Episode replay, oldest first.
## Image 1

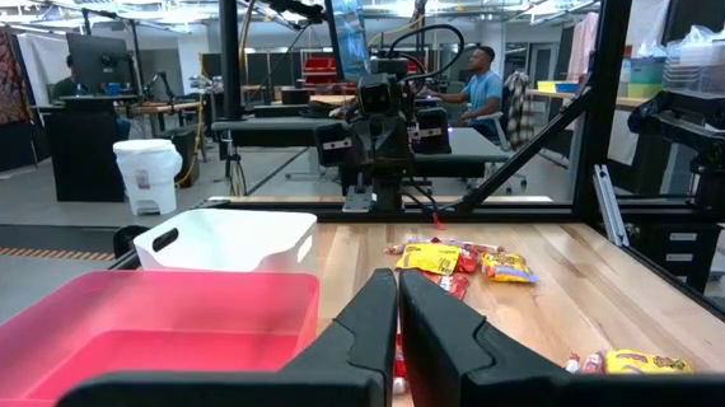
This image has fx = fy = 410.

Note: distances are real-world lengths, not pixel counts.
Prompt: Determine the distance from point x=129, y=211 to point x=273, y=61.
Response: Roughly 2.06 metres.

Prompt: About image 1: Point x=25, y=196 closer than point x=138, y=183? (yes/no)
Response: No.

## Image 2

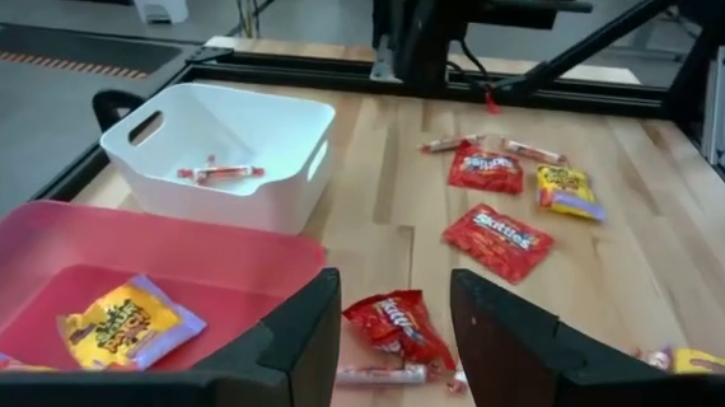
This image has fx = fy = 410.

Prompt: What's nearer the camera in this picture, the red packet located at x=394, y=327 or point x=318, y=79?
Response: Should be the red packet located at x=394, y=327.

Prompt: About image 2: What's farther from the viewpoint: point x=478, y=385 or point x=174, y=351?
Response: It's point x=174, y=351.

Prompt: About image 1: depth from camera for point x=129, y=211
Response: The camera is 3.72 metres from point x=129, y=211.

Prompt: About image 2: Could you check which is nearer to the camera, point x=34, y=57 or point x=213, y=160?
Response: Point x=213, y=160 is nearer the lens.

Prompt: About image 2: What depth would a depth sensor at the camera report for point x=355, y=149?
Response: 0.52 metres from the camera.

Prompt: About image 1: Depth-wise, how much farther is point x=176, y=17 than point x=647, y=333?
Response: 4.10 metres farther.

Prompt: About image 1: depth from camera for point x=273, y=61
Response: Its depth is about 4.33 metres.

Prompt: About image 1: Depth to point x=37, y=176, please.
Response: Its depth is about 5.00 metres.

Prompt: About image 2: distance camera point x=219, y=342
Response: Roughly 0.31 metres from the viewpoint.

